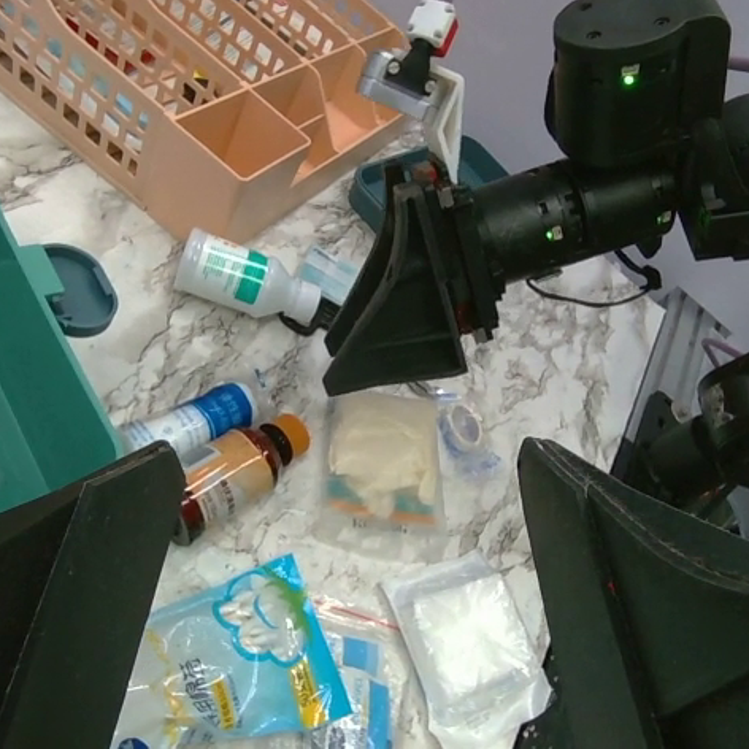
Operator: from the fingertips, is the blue sachet pack near <234, 660> under 40 cm away
Return JSON.
Robot: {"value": true}
Operator: Which way should I jog the tool to line it up with the white bottle near <219, 272>, left or right? Return JSON.
Robot: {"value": "left"}
Operator: Looking at the image, is the brown bottle near <243, 462> situated on the gripper's left or right? Return JSON.
Robot: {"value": "left"}
Operator: Tell me the along-axis distance from the gripper's tips to the white bottle near <219, 272>. [centimeters] Return JSON.
Robot: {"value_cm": 24.2}
